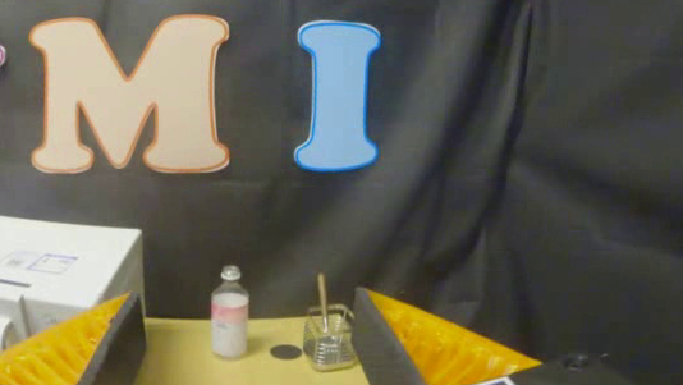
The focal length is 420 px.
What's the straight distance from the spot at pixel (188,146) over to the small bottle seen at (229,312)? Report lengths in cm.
I'd say 33.6 centimetres.
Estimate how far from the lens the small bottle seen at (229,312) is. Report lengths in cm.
Roughly 62.6 centimetres from the viewpoint.
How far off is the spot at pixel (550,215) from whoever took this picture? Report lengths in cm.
The camera is 77.7 centimetres from the spot at pixel (550,215).
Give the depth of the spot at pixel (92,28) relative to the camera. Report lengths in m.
0.576 metres or so.
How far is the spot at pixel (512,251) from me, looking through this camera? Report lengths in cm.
Roughly 86.9 centimetres.
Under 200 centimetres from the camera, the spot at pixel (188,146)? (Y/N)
Y
